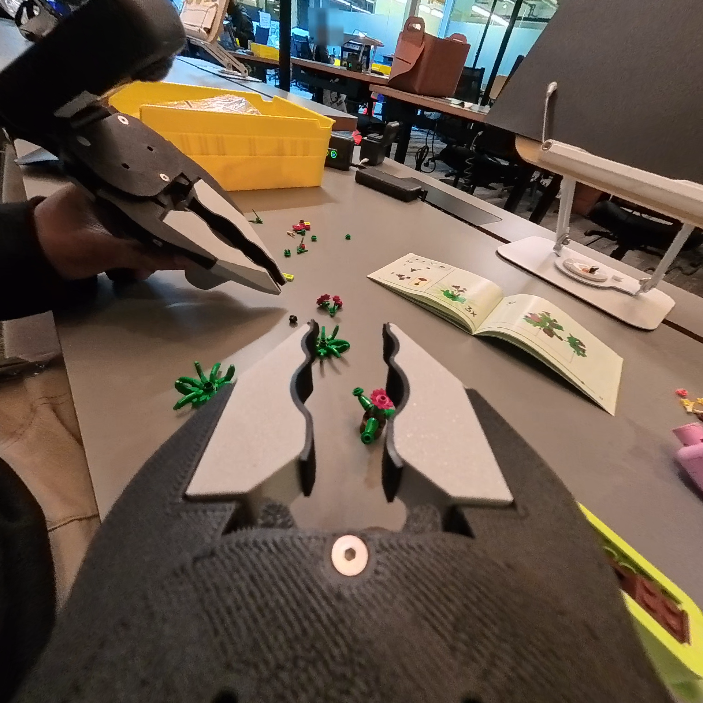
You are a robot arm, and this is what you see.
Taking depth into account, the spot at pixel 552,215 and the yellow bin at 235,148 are 366.3 cm apart.
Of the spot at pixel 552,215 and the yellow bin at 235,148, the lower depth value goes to the yellow bin at 235,148.
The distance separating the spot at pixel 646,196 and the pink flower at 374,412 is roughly 37.3 cm.
